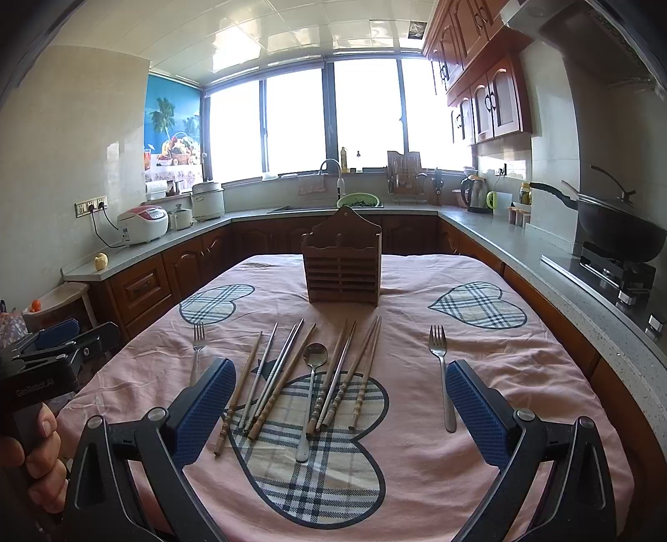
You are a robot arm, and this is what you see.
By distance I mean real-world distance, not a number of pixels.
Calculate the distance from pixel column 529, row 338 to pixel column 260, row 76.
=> About 2.86m.
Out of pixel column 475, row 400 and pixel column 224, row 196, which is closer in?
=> Pixel column 475, row 400.
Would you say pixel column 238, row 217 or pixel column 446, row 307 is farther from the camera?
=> Pixel column 238, row 217.
